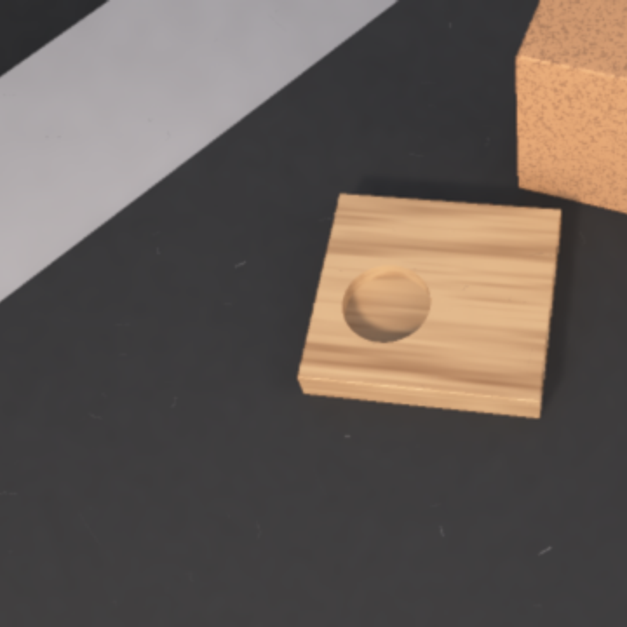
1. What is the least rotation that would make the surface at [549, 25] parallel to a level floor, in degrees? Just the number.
0
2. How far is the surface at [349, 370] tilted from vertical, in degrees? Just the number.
90
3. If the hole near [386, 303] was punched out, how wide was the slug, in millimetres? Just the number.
38
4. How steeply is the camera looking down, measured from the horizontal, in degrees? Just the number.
58
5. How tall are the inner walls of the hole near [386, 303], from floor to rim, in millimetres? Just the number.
9
